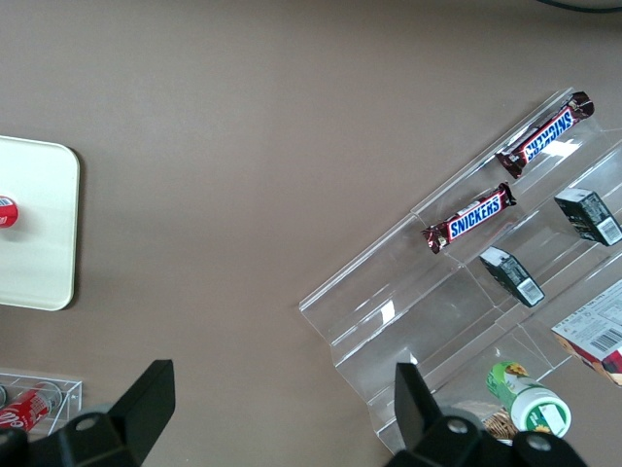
Q1. Distance of the spot at (484, 311) from the lens?
1. 46 inches
2. 24 inches
A1. 2. 24 inches

Q2. What's the camera's distance to the spot at (525, 133)?
1. 22 inches
2. 13 inches
A2. 1. 22 inches

Q3. depth of the spot at (490, 151)
1. 23 inches
2. 45 inches
3. 89 inches
4. 176 inches
A3. 1. 23 inches

Q4. Compute the norm of the vector from the spot at (197, 220) to the spot at (525, 133).
1. 38 inches
2. 142 inches
3. 20 inches
4. 74 inches
A4. 3. 20 inches

